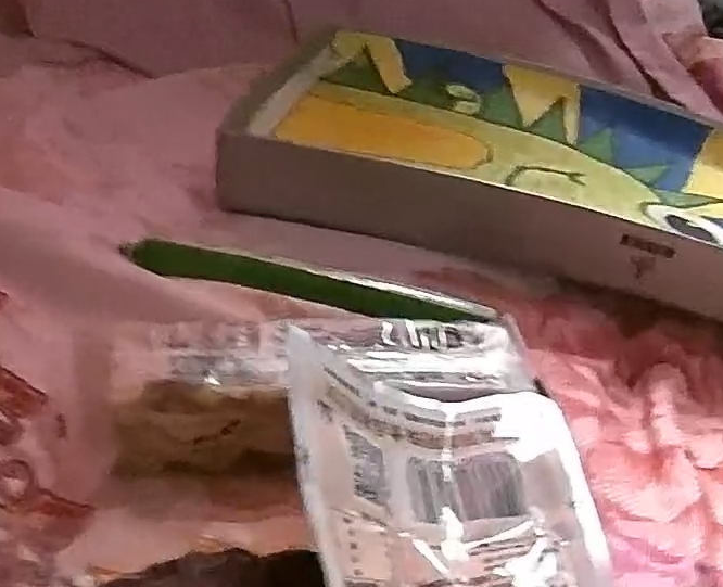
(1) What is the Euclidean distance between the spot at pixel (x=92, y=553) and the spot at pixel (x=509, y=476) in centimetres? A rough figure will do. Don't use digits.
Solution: Eleven centimetres
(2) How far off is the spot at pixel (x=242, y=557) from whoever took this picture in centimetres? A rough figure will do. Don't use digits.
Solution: Eighteen centimetres
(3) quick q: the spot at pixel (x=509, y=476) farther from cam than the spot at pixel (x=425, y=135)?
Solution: No
